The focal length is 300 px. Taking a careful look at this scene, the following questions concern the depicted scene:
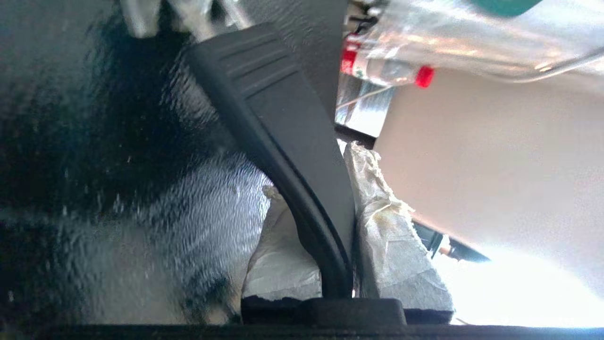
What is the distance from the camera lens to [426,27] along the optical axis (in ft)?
1.25

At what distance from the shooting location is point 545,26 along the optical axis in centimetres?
36.3

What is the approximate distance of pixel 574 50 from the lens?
396 mm

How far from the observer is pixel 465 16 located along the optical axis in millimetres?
358

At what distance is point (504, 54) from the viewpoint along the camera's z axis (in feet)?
1.38

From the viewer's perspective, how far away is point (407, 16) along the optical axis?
0.37 m
